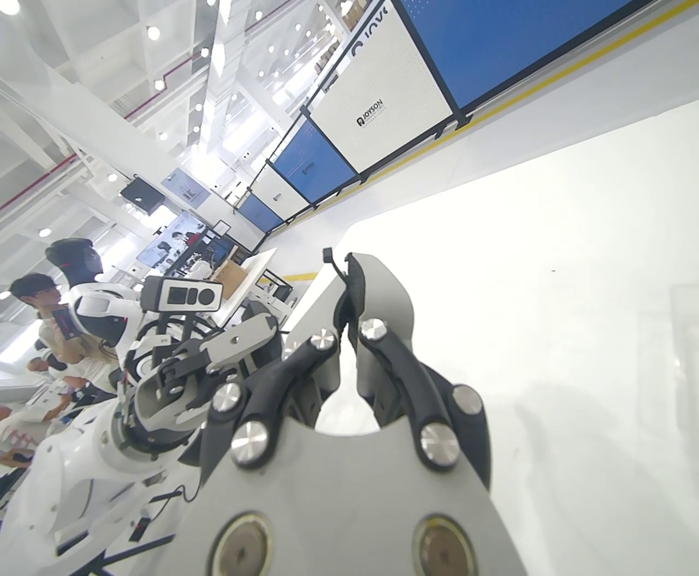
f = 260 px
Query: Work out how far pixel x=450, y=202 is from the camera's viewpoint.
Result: 1.5 feet.
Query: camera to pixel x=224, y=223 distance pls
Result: 15.9 feet.
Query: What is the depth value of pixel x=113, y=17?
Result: 11.5 feet.
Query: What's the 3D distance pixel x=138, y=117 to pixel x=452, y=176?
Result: 18.5 feet.
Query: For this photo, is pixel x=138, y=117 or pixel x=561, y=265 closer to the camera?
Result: Pixel x=561, y=265.
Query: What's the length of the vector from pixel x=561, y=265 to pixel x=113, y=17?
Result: 20.4 feet.
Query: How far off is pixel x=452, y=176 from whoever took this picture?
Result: 5.9 feet.
